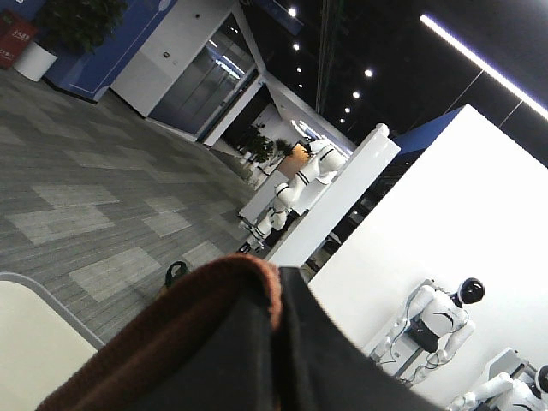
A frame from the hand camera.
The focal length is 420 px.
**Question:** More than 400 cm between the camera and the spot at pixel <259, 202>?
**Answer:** yes

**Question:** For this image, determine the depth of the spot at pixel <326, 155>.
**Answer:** 176 cm

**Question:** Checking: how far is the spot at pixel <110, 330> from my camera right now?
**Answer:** 214 cm

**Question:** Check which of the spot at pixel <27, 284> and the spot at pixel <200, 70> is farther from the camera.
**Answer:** the spot at pixel <200, 70>

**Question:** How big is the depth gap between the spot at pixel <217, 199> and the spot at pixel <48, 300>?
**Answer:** 523 cm

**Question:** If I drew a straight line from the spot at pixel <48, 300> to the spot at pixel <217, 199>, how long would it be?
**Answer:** 525 cm

